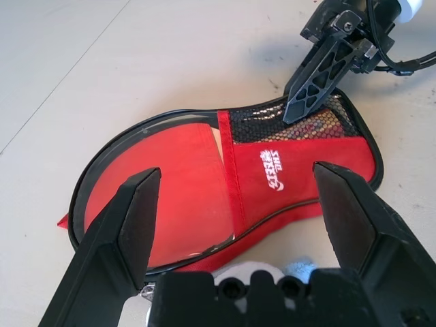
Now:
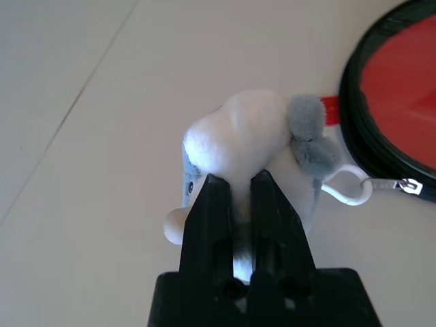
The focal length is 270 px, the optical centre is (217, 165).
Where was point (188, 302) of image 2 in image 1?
on the gripper
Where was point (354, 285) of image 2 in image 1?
on the gripper
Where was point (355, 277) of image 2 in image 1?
on the gripper
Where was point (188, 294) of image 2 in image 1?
on the gripper
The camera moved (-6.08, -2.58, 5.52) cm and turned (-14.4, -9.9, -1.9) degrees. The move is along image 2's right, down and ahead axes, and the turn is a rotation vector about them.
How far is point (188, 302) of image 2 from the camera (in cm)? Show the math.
Same point in image 1: it moves with the camera, so can't triangulate
Depth ≈ 6.0 cm
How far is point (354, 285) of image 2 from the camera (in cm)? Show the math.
Same point in image 1: it moves with the camera, so can't triangulate
Depth ≈ 6.1 cm
